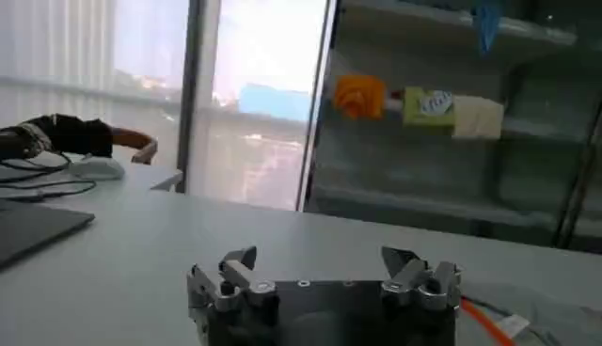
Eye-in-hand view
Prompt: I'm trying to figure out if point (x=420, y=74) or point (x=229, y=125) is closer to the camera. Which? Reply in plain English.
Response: Of point (x=420, y=74) and point (x=229, y=125), nearest the camera position is point (x=420, y=74).

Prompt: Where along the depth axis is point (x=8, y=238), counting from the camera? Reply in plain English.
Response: The picture puts point (x=8, y=238) at a depth of 0.35 metres.

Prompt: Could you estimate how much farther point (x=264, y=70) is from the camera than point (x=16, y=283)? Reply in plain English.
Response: How much farther point (x=264, y=70) is than point (x=16, y=283) from the camera: 1.40 metres.

